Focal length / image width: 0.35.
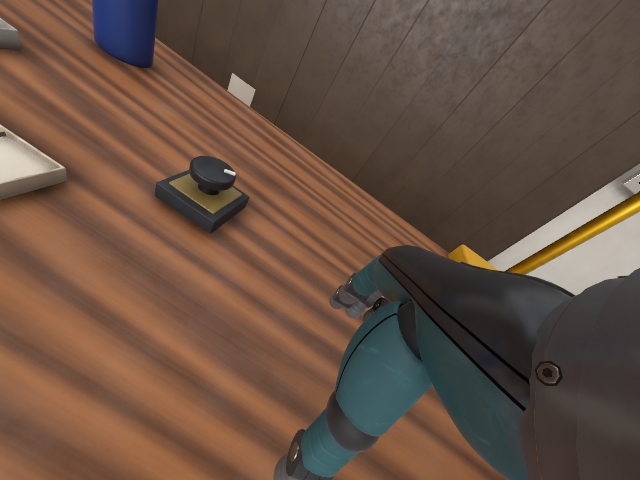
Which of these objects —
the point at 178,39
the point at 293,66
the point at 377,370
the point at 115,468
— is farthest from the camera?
the point at 178,39

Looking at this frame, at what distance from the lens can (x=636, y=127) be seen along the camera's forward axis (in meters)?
1.158

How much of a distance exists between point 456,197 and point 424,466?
1.579 m

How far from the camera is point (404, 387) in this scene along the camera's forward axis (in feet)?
0.257

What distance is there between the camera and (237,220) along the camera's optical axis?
0.385 m

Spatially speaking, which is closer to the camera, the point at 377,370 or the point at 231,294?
the point at 377,370

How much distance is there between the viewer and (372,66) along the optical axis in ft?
4.385

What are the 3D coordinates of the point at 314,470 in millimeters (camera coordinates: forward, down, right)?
(98, 93, -2)

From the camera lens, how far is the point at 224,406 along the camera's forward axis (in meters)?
0.224

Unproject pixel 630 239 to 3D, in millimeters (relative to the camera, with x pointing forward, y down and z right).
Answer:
(1496, -3, 1914)

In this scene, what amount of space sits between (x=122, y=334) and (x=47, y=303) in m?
0.064

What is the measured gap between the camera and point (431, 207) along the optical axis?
5.381 feet

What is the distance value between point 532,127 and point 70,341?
5.991ft

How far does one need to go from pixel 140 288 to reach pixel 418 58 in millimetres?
1580

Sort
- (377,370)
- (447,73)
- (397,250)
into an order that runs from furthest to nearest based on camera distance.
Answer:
1. (447,73)
2. (397,250)
3. (377,370)

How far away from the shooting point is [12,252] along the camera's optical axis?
218 millimetres

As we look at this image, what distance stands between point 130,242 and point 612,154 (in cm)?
200.0

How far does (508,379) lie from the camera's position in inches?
1.87

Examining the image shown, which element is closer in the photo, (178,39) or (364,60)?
(364,60)

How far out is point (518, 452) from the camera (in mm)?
46

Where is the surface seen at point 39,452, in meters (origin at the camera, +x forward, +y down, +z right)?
(0.159, 0.139, -0.184)

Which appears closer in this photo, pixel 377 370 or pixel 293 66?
pixel 377 370

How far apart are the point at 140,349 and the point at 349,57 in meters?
1.616
